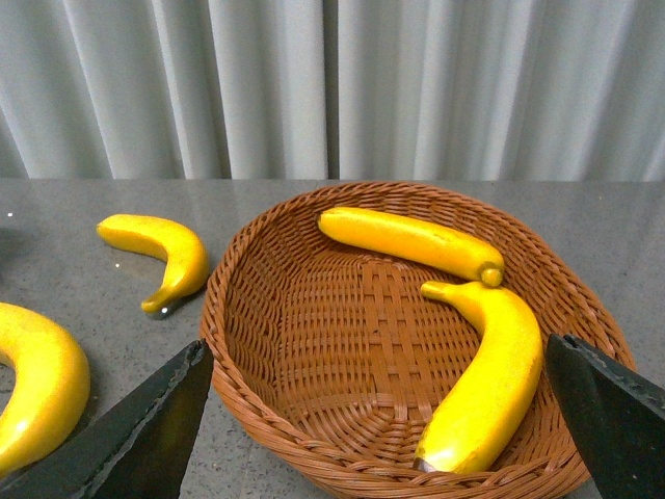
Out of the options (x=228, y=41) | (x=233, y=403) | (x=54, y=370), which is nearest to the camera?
(x=233, y=403)

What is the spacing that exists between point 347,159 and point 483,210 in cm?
31.2

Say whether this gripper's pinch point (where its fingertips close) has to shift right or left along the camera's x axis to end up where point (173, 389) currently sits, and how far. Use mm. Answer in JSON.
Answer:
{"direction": "left", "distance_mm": 39}

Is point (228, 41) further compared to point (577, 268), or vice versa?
point (228, 41)

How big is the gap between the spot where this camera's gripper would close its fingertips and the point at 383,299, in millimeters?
260

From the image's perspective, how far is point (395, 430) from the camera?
246 millimetres

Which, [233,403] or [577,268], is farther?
[577,268]

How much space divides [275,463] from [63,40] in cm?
67.4

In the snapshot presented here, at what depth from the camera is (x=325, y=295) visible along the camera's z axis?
0.364m

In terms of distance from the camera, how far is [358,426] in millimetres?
248

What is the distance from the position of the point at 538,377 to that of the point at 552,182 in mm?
496

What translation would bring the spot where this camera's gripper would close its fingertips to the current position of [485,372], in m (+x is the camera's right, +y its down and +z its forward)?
(0.079, 0.045, 0.135)

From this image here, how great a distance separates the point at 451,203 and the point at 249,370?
0.259 meters

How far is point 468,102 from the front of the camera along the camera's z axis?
0.624m

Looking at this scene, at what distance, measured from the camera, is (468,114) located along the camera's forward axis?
635 millimetres

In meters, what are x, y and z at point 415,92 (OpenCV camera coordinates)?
(0.121, -0.240, 0.610)

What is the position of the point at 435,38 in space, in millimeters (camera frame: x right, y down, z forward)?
(140, -293, 559)

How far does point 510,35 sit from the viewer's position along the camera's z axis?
558mm

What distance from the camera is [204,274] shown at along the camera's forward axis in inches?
15.27

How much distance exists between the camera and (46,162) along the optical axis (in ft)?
2.208

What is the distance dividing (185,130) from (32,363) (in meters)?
0.459

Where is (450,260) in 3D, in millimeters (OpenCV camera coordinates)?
(102, 5, 359)

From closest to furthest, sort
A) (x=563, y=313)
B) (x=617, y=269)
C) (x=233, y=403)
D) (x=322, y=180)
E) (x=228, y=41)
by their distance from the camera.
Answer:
(x=233, y=403) → (x=563, y=313) → (x=617, y=269) → (x=228, y=41) → (x=322, y=180)

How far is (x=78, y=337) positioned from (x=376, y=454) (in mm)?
259

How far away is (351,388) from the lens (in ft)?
0.898

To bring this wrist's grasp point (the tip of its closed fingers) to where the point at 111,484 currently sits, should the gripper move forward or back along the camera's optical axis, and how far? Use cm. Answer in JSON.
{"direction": "back", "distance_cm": 3.6}

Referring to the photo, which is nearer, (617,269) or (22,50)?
(617,269)
